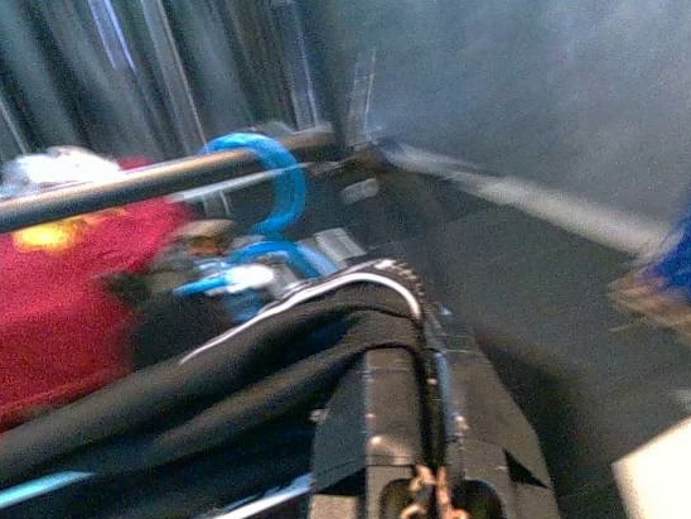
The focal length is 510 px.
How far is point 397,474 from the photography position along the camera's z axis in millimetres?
64

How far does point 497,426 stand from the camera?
72mm

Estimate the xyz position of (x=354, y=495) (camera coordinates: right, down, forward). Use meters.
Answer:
(0.001, 0.031, 0.068)

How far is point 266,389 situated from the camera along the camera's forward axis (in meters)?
0.100

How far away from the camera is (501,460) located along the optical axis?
0.066 m

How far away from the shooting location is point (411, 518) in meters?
0.074

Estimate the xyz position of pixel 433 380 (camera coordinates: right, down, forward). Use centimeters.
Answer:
(1.4, 1.9, 8.1)

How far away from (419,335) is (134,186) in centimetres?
69.2

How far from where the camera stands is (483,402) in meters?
0.075

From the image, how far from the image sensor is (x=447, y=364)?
8.2 centimetres

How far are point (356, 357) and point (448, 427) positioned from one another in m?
0.026

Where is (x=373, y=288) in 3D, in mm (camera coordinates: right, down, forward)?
(6, 6, 110)

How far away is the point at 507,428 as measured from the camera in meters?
0.072

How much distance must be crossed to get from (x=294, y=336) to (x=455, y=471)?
49 millimetres

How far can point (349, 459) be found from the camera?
0.070 meters
